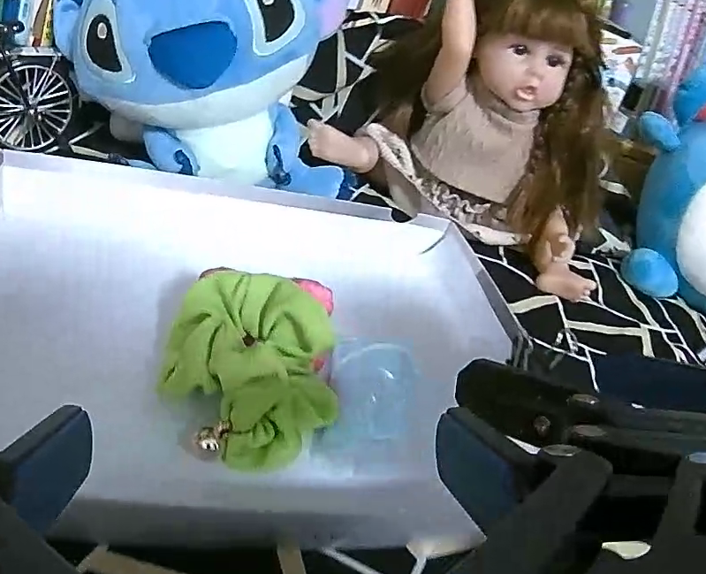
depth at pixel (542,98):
448 mm
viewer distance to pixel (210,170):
394 mm
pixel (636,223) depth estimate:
621 mm
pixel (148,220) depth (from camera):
373 mm
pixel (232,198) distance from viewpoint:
392 mm
